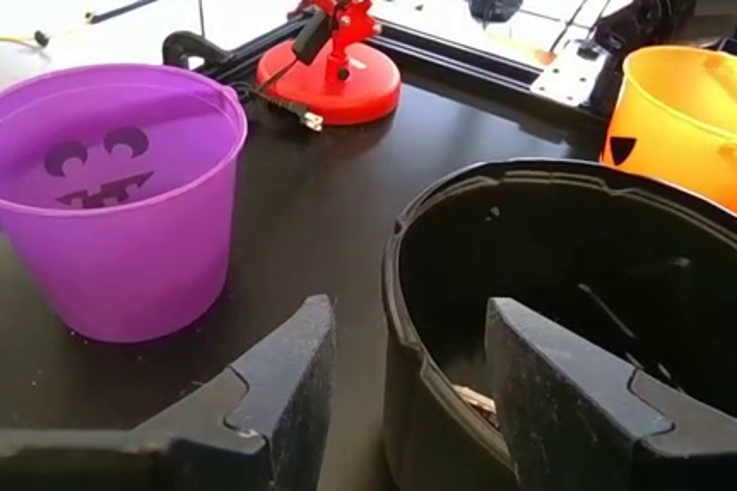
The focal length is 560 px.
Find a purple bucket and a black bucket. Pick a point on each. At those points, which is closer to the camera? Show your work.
Purple bucket: pixel (93, 154), depth ≈ 36.4 cm
Black bucket: pixel (568, 236), depth ≈ 28.2 cm
Depths: 28.2 < 36.4
Closer: black bucket
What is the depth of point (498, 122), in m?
0.557
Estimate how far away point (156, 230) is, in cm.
26.5
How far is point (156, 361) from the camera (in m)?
0.322
